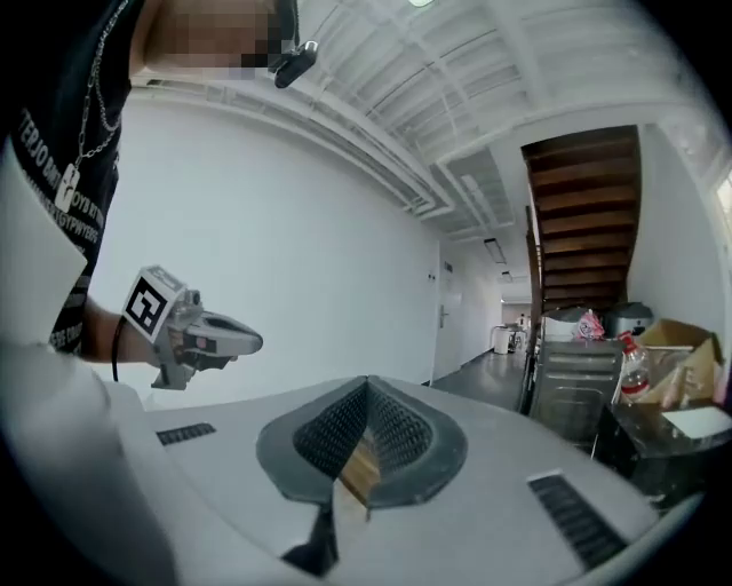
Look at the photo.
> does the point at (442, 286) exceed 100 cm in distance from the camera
yes
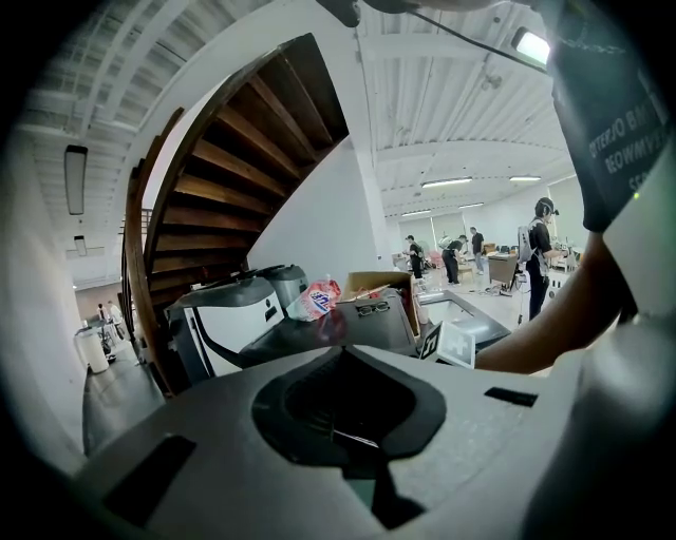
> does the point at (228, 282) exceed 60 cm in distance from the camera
yes
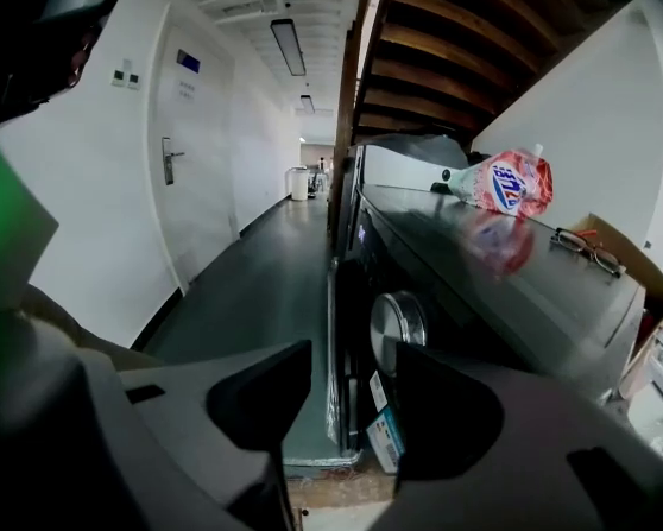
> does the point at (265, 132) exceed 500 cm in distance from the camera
no
